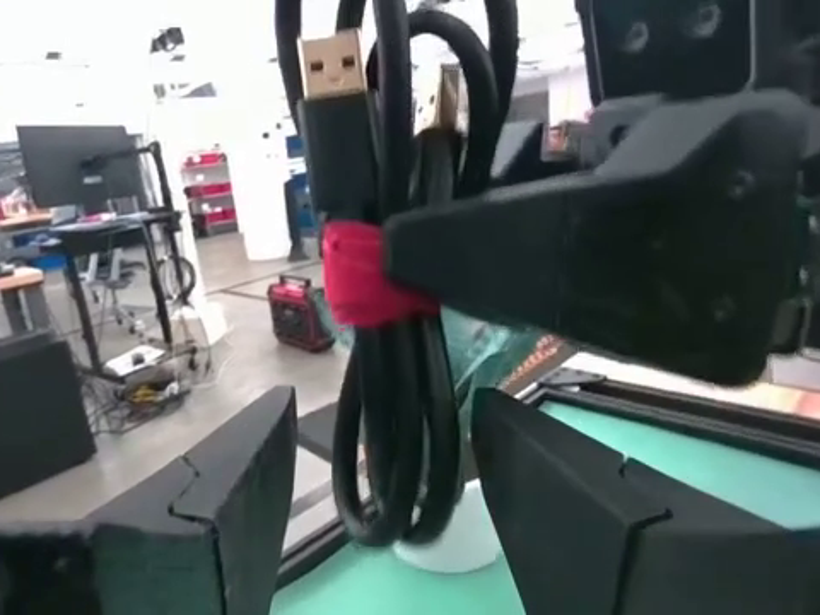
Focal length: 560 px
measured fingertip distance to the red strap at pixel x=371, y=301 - 2.4 centimetres
